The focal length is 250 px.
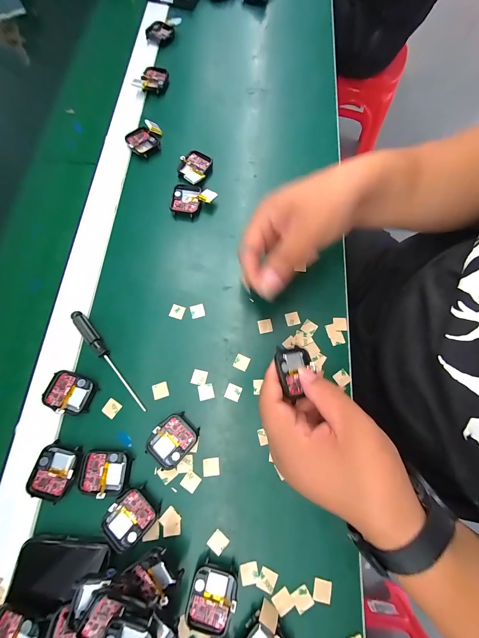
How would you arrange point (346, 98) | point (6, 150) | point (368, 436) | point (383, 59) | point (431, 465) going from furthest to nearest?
point (6, 150)
point (346, 98)
point (383, 59)
point (431, 465)
point (368, 436)

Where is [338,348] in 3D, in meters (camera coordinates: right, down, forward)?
(0.112, 0.034, 0.277)

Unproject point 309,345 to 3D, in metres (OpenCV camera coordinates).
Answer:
(0.079, 0.030, 0.278)

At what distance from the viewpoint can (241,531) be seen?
23.3 centimetres

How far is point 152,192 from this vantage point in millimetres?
338

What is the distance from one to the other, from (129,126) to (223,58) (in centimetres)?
20.1

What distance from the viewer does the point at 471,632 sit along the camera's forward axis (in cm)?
17.4

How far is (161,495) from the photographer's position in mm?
240

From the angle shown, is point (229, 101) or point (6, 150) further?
point (6, 150)

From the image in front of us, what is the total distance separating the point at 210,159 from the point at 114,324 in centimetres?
25.4

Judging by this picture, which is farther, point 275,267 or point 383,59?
point 383,59

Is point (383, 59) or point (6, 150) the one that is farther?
point (6, 150)

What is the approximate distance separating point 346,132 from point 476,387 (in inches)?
61.18

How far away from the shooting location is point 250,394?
26.4cm

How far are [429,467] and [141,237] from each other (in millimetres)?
412

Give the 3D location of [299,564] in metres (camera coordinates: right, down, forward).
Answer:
(0.055, 0.224, 0.225)

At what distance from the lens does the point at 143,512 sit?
0.751ft

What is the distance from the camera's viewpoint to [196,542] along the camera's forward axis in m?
0.23

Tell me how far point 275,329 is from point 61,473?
0.25 meters

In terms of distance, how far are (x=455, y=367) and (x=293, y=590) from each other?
0.795 ft

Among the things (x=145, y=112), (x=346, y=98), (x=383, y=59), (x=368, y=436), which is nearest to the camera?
(x=368, y=436)

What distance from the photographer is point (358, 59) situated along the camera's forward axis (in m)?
0.81

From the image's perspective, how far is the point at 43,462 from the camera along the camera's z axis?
240mm
